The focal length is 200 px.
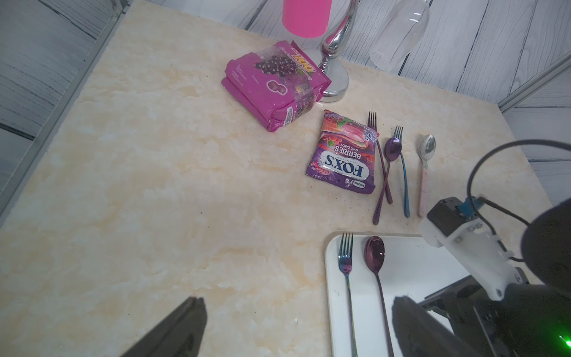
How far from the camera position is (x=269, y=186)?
333mm

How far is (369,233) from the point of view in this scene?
1.147ft

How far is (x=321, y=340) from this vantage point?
0.875ft

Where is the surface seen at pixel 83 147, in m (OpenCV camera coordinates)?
(-0.294, -0.050, 0.284)

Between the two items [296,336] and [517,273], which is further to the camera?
[296,336]

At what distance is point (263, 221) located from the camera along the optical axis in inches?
12.14

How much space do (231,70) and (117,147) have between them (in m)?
0.210

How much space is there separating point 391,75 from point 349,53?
13.9 centimetres

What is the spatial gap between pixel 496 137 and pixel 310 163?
25.44 inches

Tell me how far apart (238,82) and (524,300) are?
1.381 ft

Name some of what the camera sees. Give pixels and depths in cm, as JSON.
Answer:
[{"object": "tabletop", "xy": [155, 185], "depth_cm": 28.8}]

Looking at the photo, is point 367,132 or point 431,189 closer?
point 367,132

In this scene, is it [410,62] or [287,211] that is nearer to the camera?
[287,211]

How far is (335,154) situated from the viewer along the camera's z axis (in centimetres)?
36.4

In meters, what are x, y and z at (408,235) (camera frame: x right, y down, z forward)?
(0.219, 0.088, 0.370)

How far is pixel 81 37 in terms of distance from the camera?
0.389m

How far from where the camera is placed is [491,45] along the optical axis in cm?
55.1

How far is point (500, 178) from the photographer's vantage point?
524 millimetres
